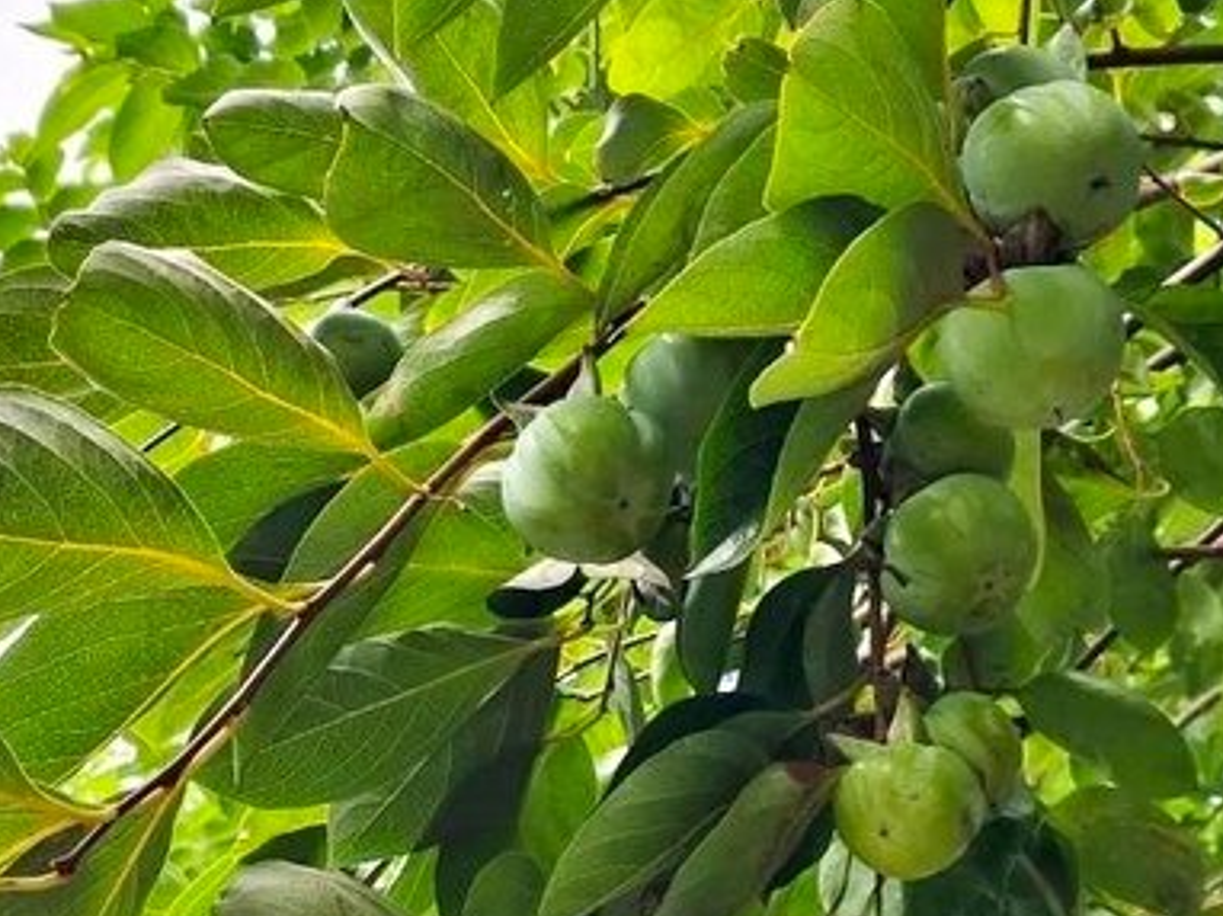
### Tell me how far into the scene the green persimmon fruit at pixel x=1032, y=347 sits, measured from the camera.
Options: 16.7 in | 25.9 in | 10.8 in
25.9 in

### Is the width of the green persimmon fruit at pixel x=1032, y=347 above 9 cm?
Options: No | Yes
No

